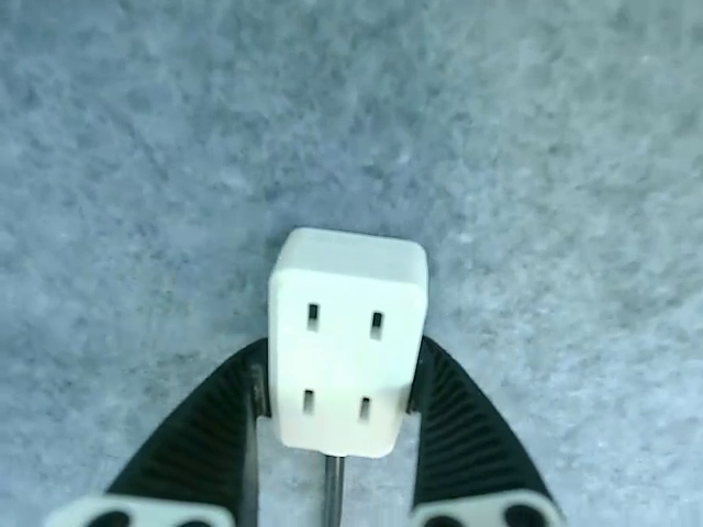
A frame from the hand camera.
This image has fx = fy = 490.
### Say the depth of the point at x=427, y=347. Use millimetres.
I'd estimate 112 millimetres.

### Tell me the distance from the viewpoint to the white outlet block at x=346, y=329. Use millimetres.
Maybe 96 millimetres.

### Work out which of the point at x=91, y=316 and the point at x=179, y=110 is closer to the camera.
the point at x=179, y=110

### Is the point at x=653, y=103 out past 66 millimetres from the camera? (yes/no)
yes

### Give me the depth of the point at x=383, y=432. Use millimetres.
Its depth is about 110 millimetres.

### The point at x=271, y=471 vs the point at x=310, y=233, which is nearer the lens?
That's the point at x=310, y=233.

